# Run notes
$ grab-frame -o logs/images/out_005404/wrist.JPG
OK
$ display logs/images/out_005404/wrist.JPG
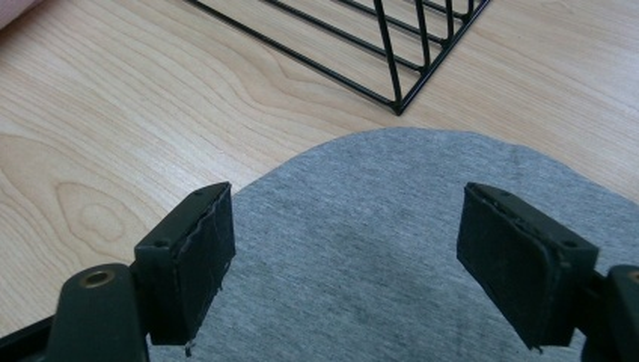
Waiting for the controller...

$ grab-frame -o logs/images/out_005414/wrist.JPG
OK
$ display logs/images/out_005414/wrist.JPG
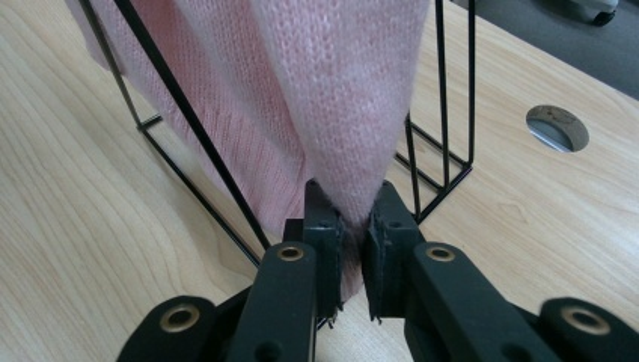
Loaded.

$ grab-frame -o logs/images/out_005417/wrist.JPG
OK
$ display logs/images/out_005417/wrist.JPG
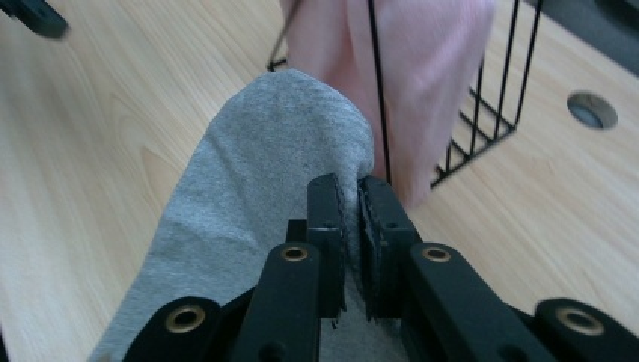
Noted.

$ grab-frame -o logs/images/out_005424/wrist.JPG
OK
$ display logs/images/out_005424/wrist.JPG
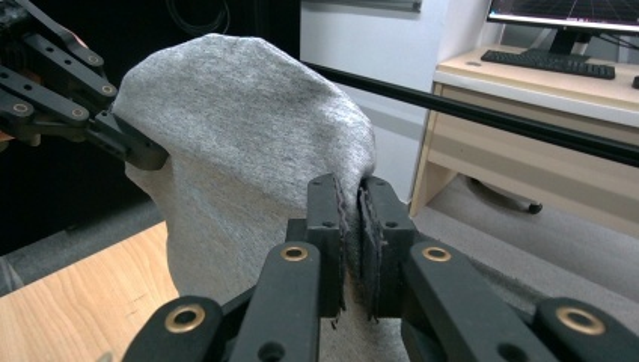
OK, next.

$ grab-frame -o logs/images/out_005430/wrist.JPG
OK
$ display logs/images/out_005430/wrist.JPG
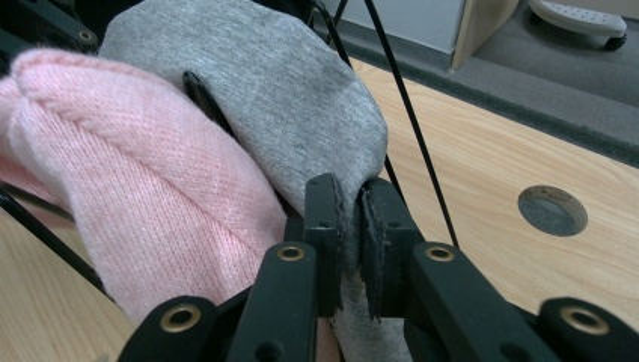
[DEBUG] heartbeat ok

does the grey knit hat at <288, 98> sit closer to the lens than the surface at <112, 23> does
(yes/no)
Yes

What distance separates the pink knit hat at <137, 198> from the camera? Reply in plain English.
Somewhere near 8.3 centimetres.

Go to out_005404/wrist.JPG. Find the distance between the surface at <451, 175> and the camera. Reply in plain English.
Roughly 15.3 centimetres.

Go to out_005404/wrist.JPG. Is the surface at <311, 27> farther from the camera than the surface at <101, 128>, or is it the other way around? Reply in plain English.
The surface at <311, 27> is more distant.

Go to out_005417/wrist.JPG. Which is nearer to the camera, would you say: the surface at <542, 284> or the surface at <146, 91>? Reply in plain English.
Going with the surface at <542, 284>.

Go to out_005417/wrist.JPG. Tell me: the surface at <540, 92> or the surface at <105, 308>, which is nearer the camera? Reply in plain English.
The surface at <105, 308> sits closer.

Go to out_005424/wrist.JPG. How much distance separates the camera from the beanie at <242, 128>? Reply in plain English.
Roughly 14.6 centimetres.

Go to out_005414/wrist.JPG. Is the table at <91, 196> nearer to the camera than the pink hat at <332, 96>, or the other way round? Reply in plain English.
Going with the pink hat.

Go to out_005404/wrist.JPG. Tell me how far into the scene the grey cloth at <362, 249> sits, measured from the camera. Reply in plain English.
About 13.6 centimetres.

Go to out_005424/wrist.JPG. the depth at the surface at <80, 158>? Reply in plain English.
Its depth is about 135.1 centimetres.

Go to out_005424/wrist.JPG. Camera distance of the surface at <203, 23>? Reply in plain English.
It's about 135.9 centimetres away.

